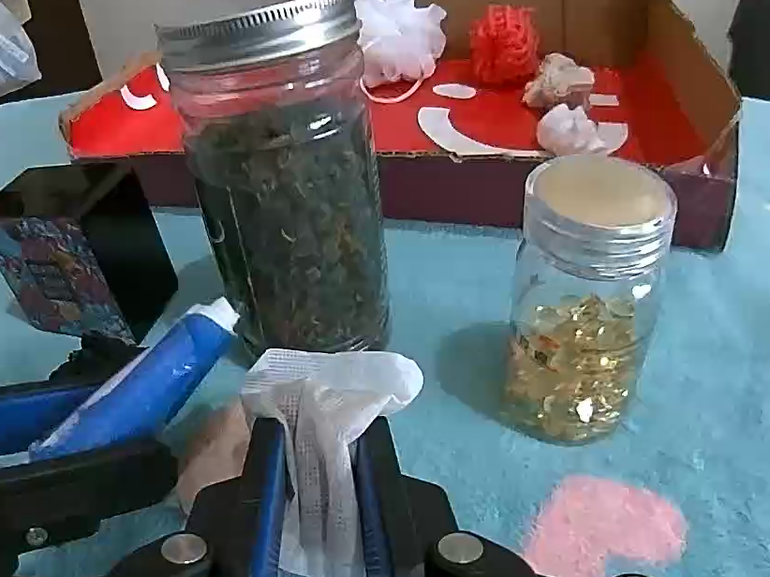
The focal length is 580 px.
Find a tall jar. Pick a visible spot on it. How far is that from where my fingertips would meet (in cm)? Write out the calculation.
Where the fingertips would meet: at (320, 448), depth: about 12.9 cm
Tall jar: at (288, 179), depth: about 15.4 cm
Forward = object depth - fingertip depth = 15.4 - 12.9 = 2.5 cm
Right of the fingertips: about -0.8 cm
Down from the fingertips: about -6.6 cm
Straight-line distance = sqrt(forward^2 + right^2 + down^2) = sqrt(2.5^2 + (-0.8)^2 + (-6.6)^2) = 7.1 cm
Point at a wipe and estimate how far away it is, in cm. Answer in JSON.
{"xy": [321, 432], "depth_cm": 11.4}
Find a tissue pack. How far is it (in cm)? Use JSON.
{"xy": [157, 376], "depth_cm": 12.9}
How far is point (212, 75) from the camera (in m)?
0.137
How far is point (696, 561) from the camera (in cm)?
11.9
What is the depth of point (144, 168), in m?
0.301
